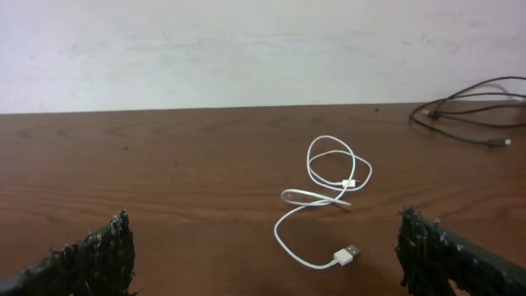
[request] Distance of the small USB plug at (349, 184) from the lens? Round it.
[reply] The small USB plug at (349, 184) sits about 0.37 metres away.
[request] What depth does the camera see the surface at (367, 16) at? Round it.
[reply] Maybe 0.52 metres.
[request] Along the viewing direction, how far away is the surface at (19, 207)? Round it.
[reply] Its depth is about 0.36 metres.
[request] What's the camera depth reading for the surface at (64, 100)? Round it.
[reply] About 0.63 metres from the camera.
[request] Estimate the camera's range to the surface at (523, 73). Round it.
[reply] 0.57 metres from the camera.
